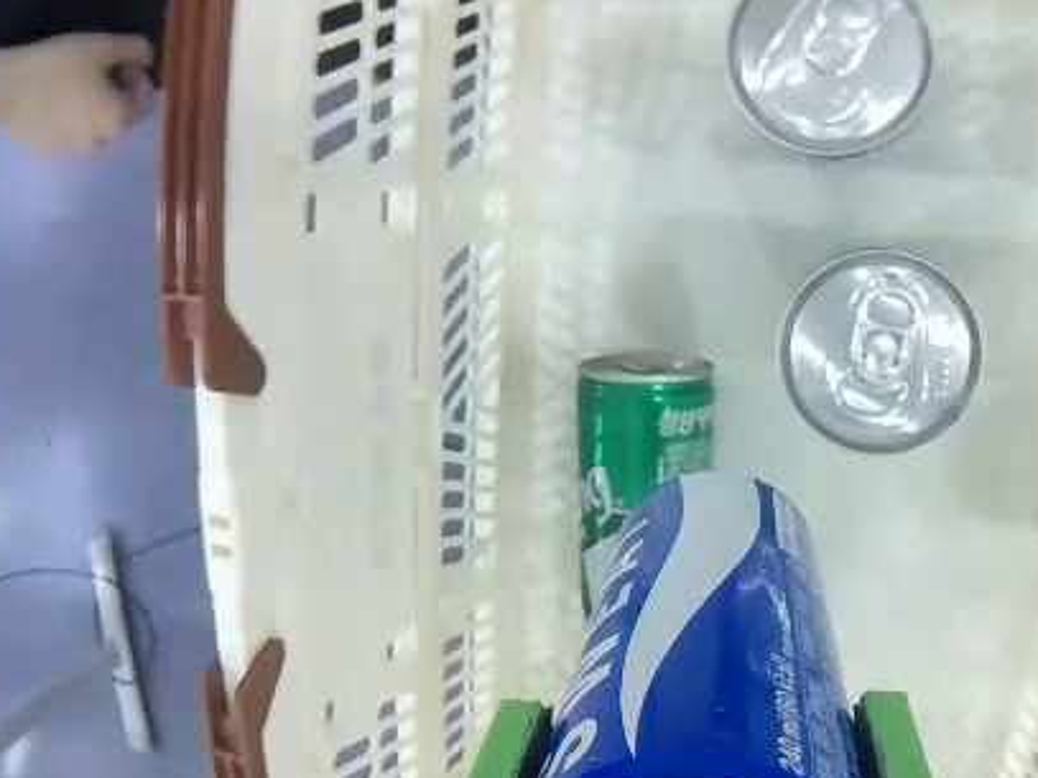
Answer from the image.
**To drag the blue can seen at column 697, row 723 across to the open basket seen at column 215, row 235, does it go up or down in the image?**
Up

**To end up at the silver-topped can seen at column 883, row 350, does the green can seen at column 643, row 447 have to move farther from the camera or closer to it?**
Closer

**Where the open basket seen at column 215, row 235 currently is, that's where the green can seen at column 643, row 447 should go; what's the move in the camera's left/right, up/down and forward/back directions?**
Left 9.5 cm / up 4.0 cm / back 14.4 cm

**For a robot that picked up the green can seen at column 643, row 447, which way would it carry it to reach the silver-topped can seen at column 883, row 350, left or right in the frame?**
Right

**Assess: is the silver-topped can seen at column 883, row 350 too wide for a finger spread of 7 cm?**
Nope

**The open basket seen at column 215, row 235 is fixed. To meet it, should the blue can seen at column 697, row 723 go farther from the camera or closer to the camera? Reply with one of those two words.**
Farther

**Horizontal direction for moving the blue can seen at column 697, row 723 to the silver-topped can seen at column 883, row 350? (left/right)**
Right

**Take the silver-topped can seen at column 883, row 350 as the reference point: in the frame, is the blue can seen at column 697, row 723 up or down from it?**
Down

